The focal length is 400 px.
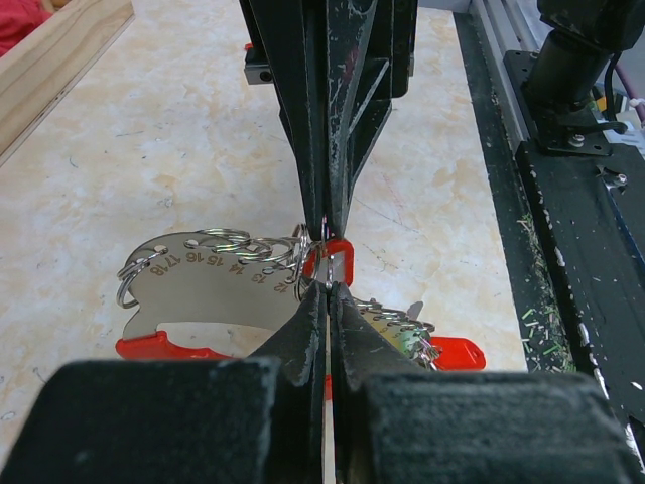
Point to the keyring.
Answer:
(231, 234)

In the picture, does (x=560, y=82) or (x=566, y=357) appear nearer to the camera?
(x=566, y=357)

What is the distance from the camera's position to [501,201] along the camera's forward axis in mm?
355

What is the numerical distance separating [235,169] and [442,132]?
0.677ft

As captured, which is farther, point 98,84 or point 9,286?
point 98,84

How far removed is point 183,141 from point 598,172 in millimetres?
379

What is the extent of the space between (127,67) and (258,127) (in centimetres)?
18.6

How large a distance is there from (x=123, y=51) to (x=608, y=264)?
0.53 m

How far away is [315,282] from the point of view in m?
0.15

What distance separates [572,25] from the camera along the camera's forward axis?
339 mm

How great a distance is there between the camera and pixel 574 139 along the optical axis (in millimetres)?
371

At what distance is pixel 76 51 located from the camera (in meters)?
0.40

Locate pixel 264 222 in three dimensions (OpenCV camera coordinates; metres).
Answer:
(-0.049, -0.016, 0.304)

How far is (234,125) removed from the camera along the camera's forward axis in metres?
0.38

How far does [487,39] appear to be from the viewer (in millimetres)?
529

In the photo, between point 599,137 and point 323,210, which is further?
point 599,137

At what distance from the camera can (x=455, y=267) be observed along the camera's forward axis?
11.33 inches

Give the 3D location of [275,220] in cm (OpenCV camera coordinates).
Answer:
(-4.0, -1.7, 30.5)
